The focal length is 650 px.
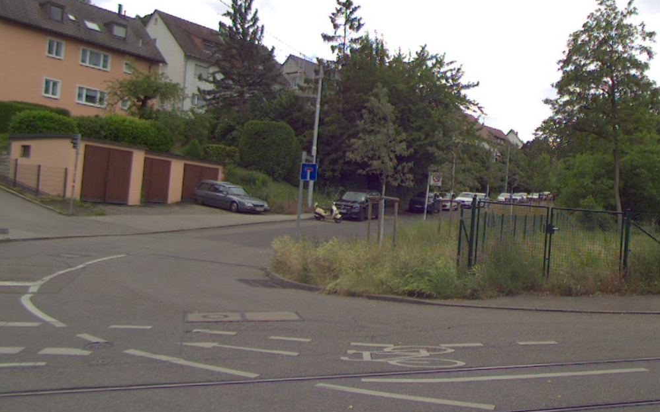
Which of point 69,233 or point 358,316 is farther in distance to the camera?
point 69,233

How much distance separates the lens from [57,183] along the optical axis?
103 feet

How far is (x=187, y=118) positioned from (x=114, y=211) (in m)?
27.2

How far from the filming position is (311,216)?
1315 inches

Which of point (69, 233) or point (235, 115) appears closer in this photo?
point (69, 233)

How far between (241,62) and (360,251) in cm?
3920

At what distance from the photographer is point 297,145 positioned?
44725mm

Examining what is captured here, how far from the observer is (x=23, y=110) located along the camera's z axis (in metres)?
38.6

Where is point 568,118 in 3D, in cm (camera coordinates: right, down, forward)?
(1691, -597, 4486)

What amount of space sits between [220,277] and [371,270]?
316 centimetres

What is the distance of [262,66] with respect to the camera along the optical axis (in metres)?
52.9

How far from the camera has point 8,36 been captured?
47.4 m

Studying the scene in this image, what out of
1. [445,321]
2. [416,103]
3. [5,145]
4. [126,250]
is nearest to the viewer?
[445,321]

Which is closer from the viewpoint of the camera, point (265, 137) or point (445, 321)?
point (445, 321)

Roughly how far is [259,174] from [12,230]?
63.5 ft

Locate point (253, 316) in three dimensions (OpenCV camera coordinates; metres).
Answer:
(-0.99, 1.41, 8.74)

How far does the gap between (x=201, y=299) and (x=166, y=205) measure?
72.2 ft

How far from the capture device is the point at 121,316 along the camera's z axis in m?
8.50

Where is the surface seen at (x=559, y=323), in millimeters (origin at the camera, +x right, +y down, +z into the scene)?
(3155, 1546, 8689)

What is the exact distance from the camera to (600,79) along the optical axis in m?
40.8

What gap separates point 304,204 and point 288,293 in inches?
1014

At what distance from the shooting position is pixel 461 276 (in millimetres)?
11945

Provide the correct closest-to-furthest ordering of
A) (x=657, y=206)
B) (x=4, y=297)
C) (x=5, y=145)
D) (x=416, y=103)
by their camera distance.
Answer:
(x=4, y=297) < (x=5, y=145) < (x=416, y=103) < (x=657, y=206)
